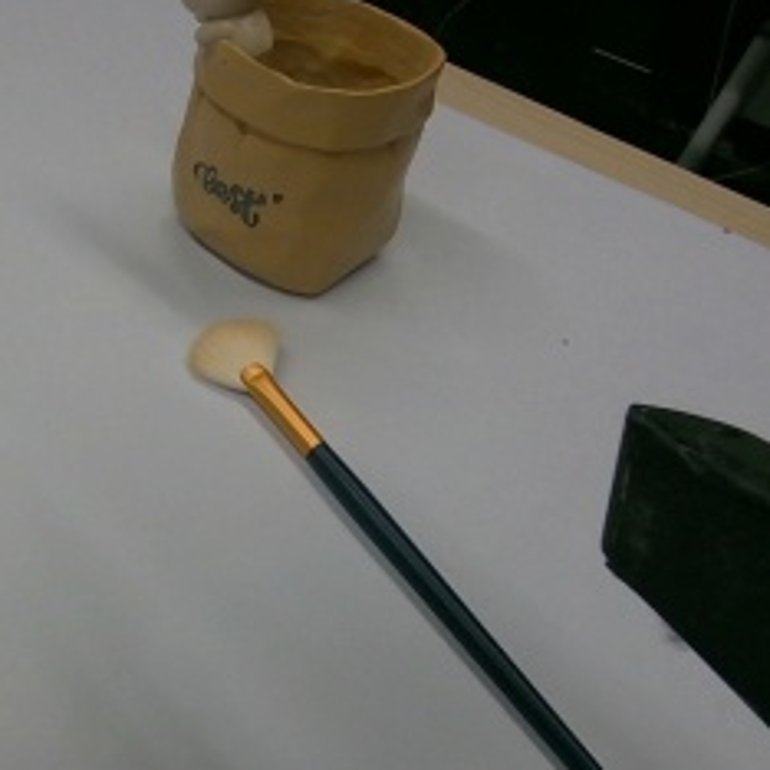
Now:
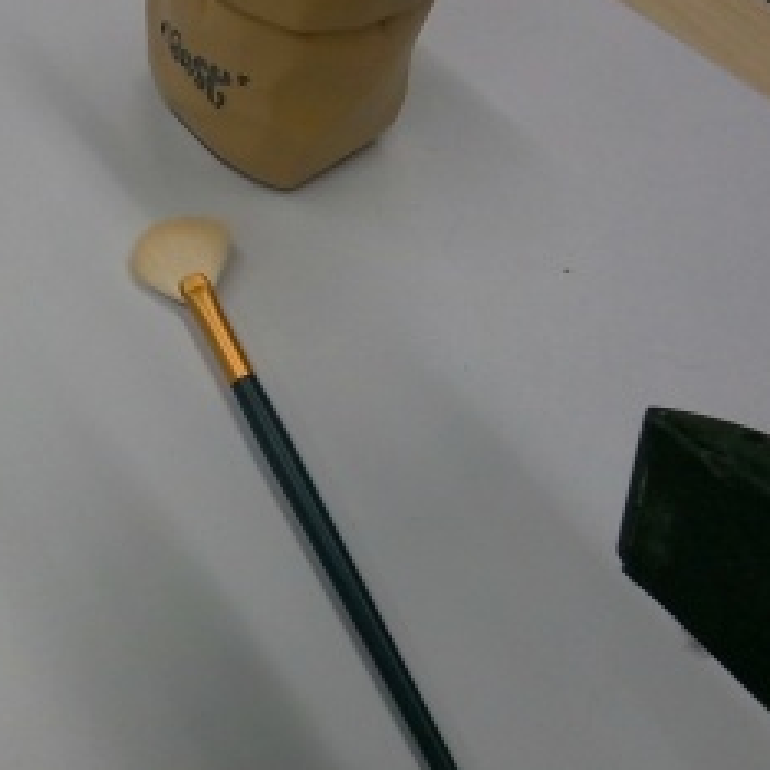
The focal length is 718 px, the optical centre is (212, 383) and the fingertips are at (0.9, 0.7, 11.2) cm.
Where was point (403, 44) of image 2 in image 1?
[402, 165]
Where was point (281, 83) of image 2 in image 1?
[312, 198]
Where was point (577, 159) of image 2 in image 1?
[546, 259]
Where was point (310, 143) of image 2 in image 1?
[336, 251]
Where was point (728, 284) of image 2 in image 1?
[699, 343]
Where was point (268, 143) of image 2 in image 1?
[298, 253]
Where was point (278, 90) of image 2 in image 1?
[309, 204]
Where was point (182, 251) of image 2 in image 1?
[238, 346]
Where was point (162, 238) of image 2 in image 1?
[218, 336]
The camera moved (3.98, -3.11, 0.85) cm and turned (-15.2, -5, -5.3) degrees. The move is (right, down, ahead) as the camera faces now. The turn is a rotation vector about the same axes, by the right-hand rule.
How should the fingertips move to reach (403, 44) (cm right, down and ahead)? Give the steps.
Same point in image 1: (402, 165)
Lens distortion: small
Without the rotation = (402, 165) rotated by (15.2, 5, 5.3) degrees = (533, -52)
Shift in x = 533 - 403 = 130 px
Pixels from centre = 533 - 212 = 321 px
Depth = (focal length * move right - pixels from centre * move ahead) / shift = (718 * 3.98 - 321 * 0.85) / 130 = (2857.64 - 272.85) / 130 = 2584.79 / 130 = 19.9 cm
Right of the camera = (x - centre x) * depth / focal length = (403 - 212) * 19.9 / 718 = 5.3 cm
Down from the camera = (y - centre y) * depth / focal length = (44 - 383) * 19.9 / 718 = -9.4 cm
From the fingertips = (right, down, depth) - fingertips = (5.3, -9.4, 19.9) - (0.9, 0.7, 11.2) = (4.4, -10.1, 8.7) cm
Between the fingers? no
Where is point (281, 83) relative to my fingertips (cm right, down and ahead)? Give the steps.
Same point in image 1: (312, 198)
Lens distortion: small
Without the rotation = (312, 198) rotated by (15.2, 5, 5.3) degrees = (421, -16)
Shift in x = 421 - 281 = 140 px
Pixels from centre = 421 - 212 = 209 px
Depth = (focal length * move right - pixels from centre * move ahead) / shift = (718 * 3.98 - 209 * 0.85) / 140 = (2857.64 - 177.65) / 140 = 2679.99 / 140 = 19.1 cm
Right of the camera = (x - centre x) * depth / focal length = (281 - 212) * 19.1 / 718 = 1.8 cm
Down from the camera = (y - centre y) * depth / focal length = (83 - 383) * 19.1 / 718 = -8.0 cm
From the fingertips = (right, down, depth) - fingertips = (1.8, -8.0, 19.1) - (0.9, 0.7, 11.2) = (0.9, -8.7, 7.9) cm
Between the fingers? no
